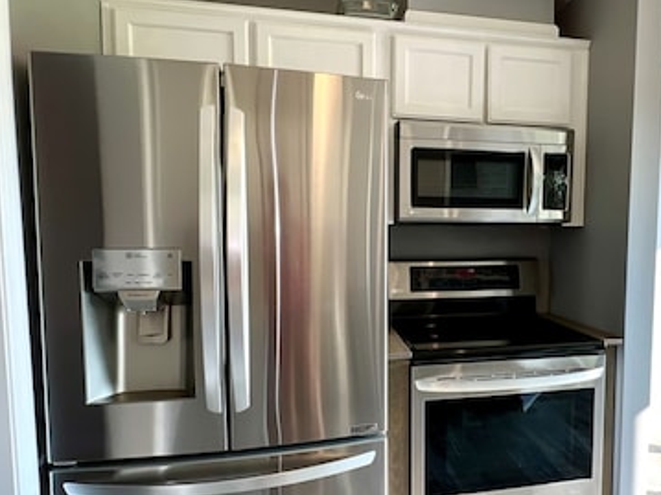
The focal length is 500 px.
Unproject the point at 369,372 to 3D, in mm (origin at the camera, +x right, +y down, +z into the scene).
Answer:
(133, 395, 1567)

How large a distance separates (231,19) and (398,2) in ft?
2.44

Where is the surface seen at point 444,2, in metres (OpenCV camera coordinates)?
(0.52, -1.08, 2.19)

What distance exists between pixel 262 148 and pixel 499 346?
112 centimetres

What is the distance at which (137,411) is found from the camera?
1497 mm

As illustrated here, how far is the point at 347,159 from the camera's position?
151 centimetres

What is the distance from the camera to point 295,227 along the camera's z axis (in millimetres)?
1493

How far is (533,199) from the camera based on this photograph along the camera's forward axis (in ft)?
6.73

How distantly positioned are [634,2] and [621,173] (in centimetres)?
66

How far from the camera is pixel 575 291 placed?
7.27 ft

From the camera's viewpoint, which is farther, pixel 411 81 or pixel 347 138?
pixel 411 81

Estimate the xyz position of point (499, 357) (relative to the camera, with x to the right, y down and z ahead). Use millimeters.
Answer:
(630, 408, 1756)

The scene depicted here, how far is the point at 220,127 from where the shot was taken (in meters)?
1.47

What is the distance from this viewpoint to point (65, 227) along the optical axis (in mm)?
1464

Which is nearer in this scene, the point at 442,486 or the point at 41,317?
the point at 41,317

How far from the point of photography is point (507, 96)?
2.11m

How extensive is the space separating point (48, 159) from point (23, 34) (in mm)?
370

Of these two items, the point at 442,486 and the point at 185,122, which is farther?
the point at 442,486

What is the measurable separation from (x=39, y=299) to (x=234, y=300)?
510 mm

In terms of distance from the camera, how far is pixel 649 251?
1.82m

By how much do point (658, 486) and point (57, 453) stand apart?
2.73 m
